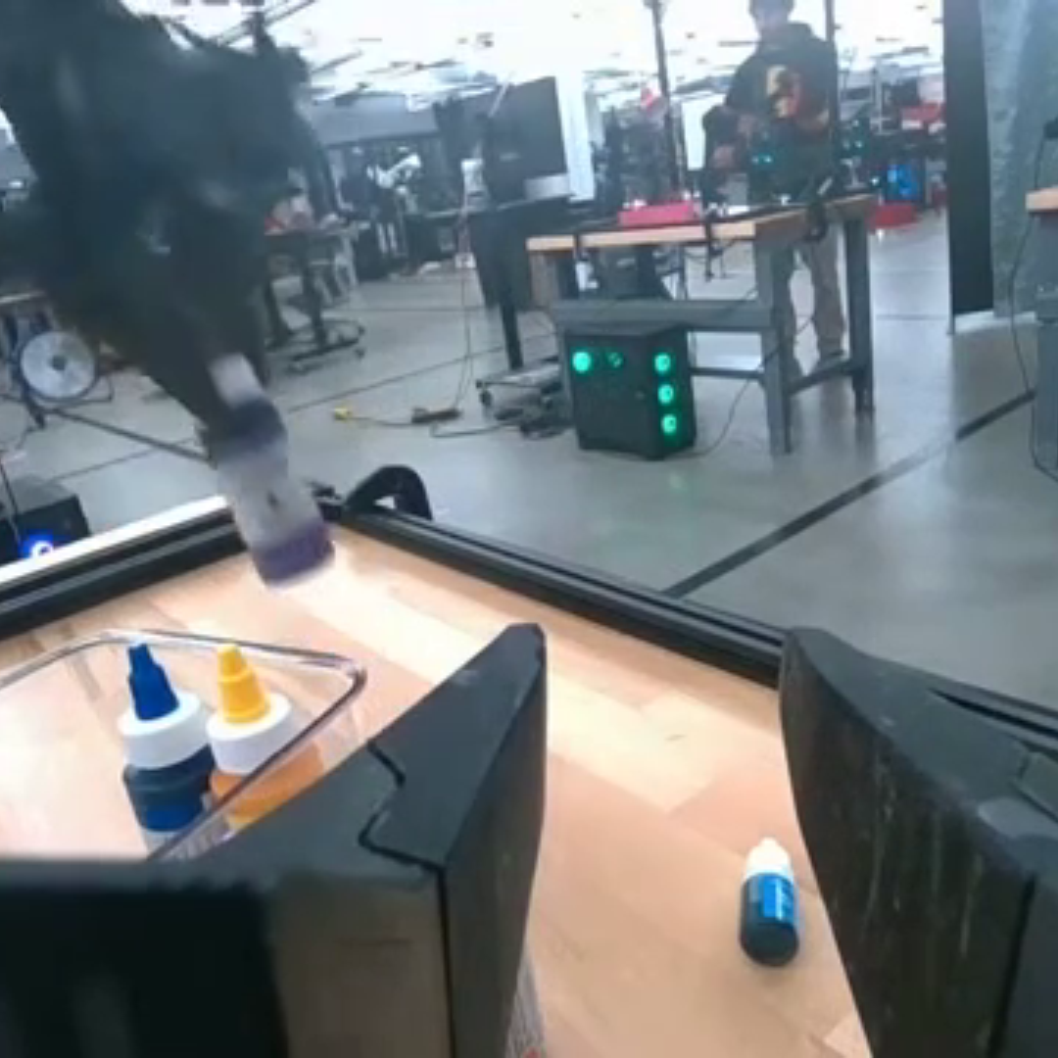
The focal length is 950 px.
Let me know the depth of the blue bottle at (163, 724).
31.2 cm
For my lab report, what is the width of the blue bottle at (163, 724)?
2.7 cm
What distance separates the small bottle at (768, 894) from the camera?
31.0 cm
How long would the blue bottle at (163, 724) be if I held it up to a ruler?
5.8 cm
